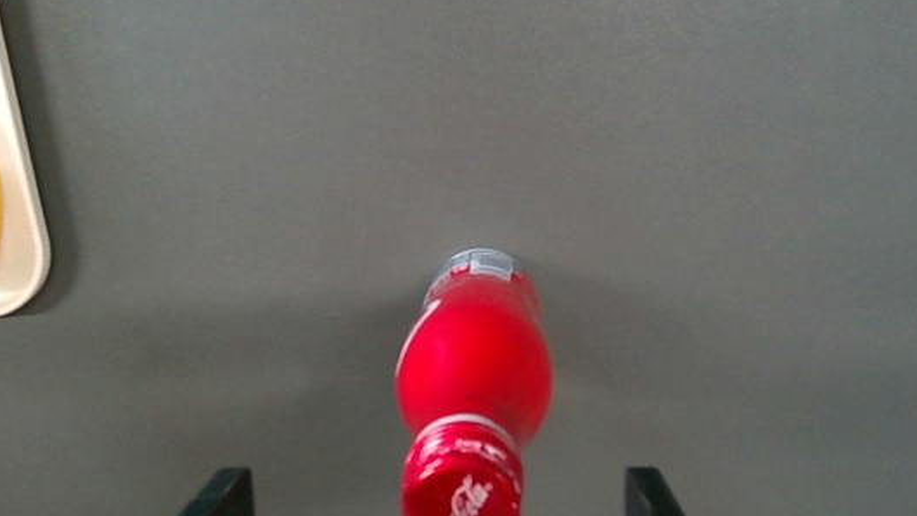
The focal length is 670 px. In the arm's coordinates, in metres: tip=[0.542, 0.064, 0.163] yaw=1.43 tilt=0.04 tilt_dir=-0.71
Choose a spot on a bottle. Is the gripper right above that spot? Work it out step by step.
Bottle: at (474, 357)
Spot straight below the gripper: (431, 483)
Error right in the picture: about 0.010 m
Error up in the picture: about 0.018 m
Picture right, in the arm's axes = (cos(yaw), sin(yaw)) = (cos(1.43), sin(1.43)) = (0.140, 0.990)
Picture up, in the arm's axes = (-sin(yaw), cos(yaw)) = (-0.990, 0.140)
Move = error right * picture right + error up * picture up = 0.010 * (0.140, 0.990) + 0.018 * (-0.990, 0.140) = (-0.016, 0.012) m
Target = tip + move = (0.542, 0.064) + (-0.016, 0.012) = (0.526, 0.076) m
Length of the move = sqrt((-0.016)^2 + 0.012^2) = 0.02000 m
Lined up (within 0.02 m)? 0.02000 >= 0.02, so no
